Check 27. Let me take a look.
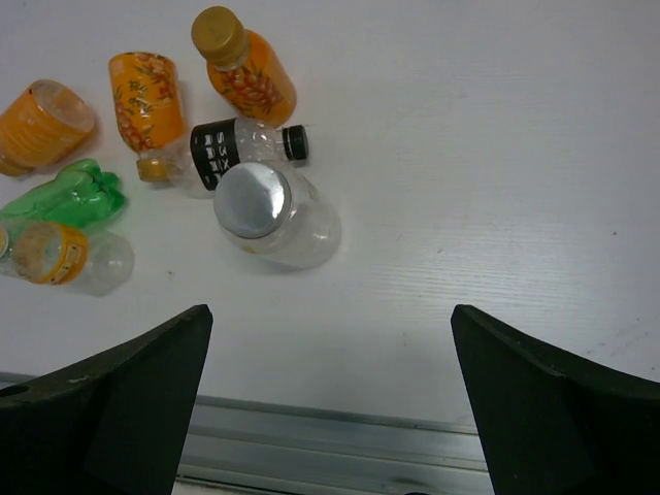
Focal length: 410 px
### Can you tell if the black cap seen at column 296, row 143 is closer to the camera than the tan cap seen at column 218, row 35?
no

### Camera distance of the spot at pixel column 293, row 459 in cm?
approx. 36.3 cm

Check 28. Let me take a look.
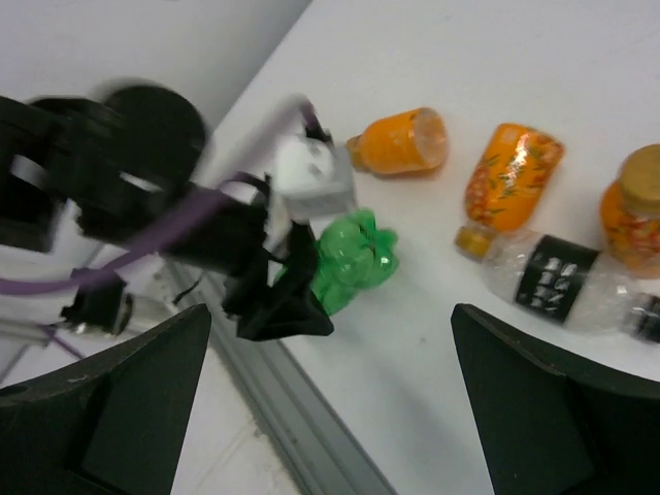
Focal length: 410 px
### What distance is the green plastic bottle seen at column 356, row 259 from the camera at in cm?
approx. 30.2 cm

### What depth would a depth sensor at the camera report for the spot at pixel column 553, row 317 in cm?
approx. 31.1 cm

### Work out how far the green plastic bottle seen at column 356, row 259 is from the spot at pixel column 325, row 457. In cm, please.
approx. 22.9 cm

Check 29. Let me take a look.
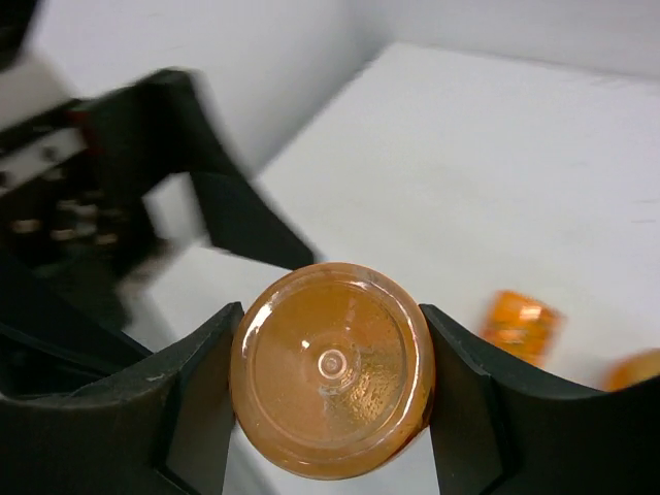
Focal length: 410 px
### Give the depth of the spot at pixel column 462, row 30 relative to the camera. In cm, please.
approx. 66.6 cm

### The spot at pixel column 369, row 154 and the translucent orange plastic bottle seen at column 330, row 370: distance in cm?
approx. 58.1 cm

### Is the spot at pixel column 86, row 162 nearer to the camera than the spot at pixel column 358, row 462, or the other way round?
the spot at pixel column 358, row 462

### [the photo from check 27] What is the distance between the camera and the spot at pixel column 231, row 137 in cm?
approx. 35.6 cm

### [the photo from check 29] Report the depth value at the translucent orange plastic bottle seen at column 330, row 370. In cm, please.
approx. 12.2 cm

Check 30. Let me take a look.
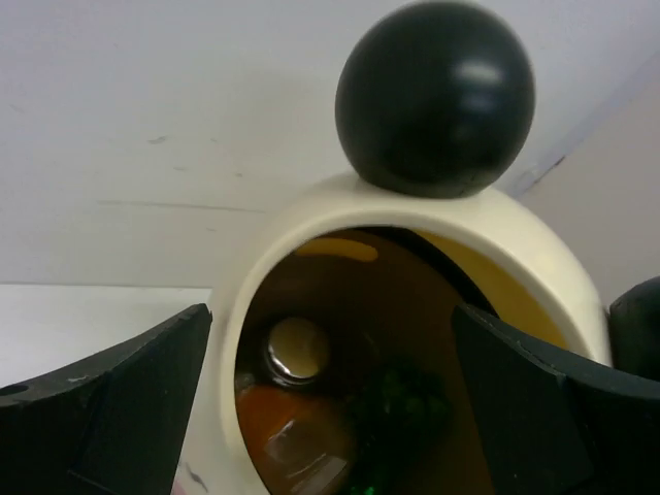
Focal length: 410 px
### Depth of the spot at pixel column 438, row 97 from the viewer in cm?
approx. 12.4 cm

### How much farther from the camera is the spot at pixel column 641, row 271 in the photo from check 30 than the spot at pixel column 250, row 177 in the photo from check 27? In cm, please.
4.2 cm

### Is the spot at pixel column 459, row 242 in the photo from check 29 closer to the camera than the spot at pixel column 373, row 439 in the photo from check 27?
no

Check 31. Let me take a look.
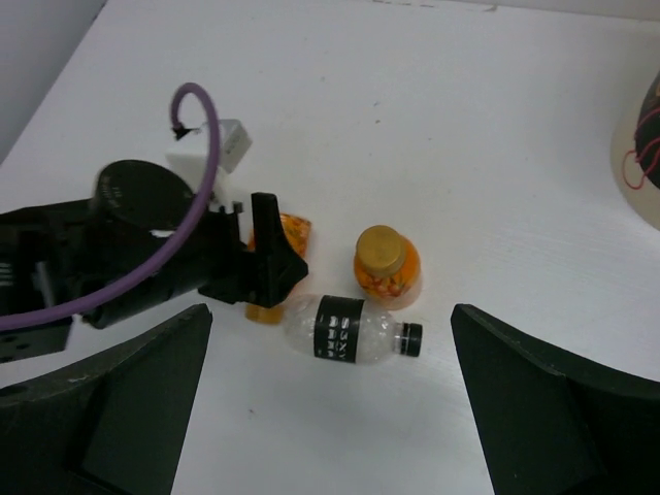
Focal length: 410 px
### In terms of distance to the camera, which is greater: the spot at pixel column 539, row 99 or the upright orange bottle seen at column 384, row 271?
the spot at pixel column 539, row 99

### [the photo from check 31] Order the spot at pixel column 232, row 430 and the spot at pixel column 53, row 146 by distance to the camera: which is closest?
the spot at pixel column 232, row 430

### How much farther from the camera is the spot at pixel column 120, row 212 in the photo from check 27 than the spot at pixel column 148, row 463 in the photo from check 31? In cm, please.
33.5 cm

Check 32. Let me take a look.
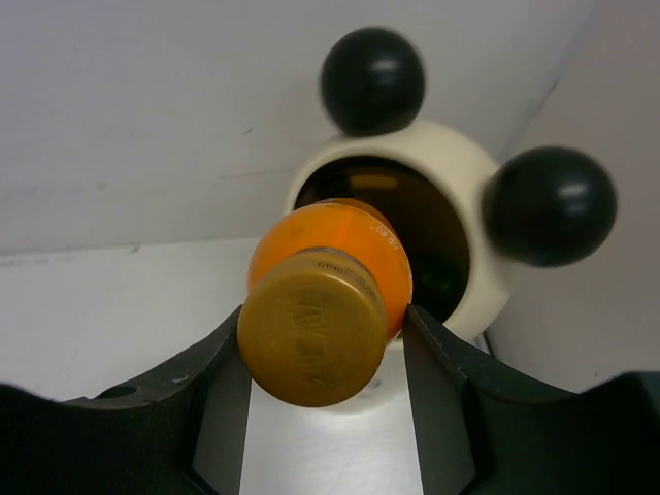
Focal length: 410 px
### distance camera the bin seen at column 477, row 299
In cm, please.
approx. 26.6 cm

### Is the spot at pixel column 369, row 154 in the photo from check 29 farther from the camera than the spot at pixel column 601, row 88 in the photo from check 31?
yes

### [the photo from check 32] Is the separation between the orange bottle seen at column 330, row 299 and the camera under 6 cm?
no

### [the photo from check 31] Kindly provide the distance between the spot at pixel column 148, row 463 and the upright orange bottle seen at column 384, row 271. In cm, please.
approx. 24.5 cm

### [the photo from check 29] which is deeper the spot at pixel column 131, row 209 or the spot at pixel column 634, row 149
the spot at pixel column 634, row 149

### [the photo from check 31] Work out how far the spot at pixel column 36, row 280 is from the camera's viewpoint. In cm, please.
approx. 23.0 cm

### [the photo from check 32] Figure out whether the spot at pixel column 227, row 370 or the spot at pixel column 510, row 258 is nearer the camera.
the spot at pixel column 227, row 370

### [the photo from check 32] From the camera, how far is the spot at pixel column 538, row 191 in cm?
approx. 22.5 cm

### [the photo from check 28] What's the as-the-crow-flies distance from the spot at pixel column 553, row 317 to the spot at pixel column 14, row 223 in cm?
approx. 35.4 cm

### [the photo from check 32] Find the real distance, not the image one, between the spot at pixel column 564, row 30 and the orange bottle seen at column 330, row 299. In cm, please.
approx. 42.1 cm

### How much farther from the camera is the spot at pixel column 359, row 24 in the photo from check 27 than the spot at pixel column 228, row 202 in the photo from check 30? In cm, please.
7.0 cm

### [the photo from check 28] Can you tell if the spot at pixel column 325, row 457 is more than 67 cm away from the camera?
no

